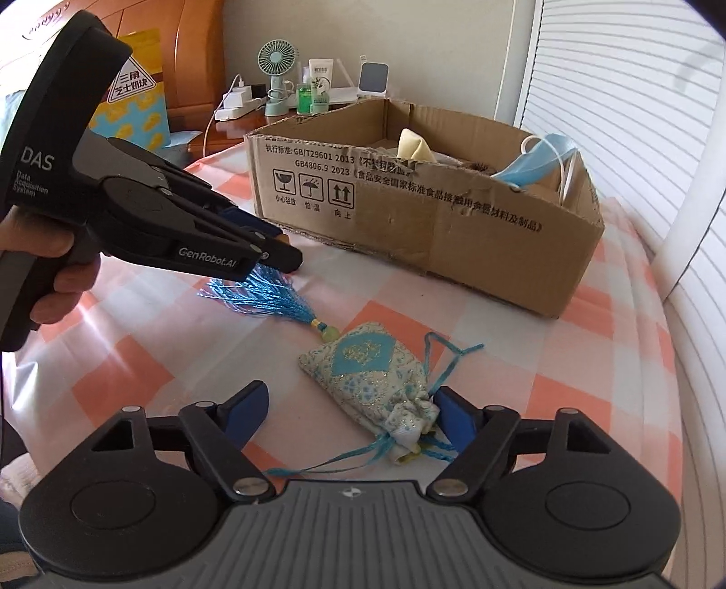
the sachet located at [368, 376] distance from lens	151 millimetres
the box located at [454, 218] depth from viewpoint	187 millimetres
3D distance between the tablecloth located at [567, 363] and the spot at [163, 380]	236 millimetres
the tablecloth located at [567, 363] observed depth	176 millimetres
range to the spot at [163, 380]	162 millimetres
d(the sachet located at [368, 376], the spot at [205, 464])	97 millimetres
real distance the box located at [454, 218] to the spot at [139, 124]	760 millimetres
